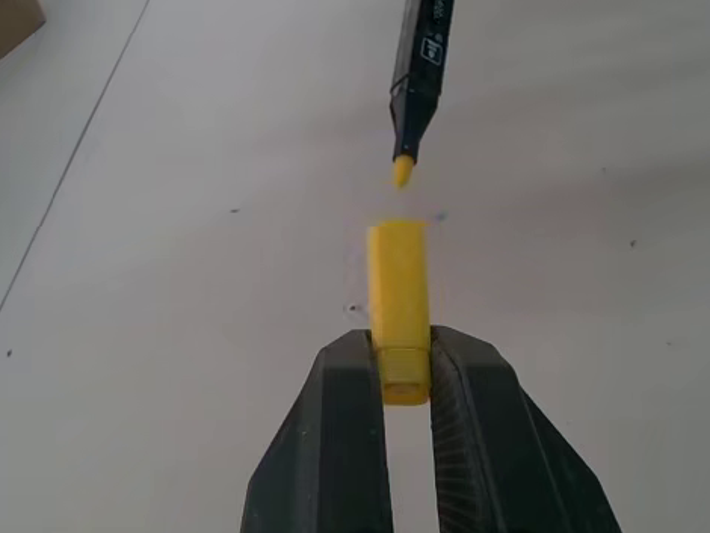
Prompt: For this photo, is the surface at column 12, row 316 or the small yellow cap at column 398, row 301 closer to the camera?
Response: The small yellow cap at column 398, row 301

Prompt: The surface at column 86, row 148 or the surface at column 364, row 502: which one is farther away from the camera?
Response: The surface at column 86, row 148

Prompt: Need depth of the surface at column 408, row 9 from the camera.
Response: 146 millimeters

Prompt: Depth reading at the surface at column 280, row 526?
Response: 60 millimeters

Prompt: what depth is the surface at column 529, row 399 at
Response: 74 millimeters

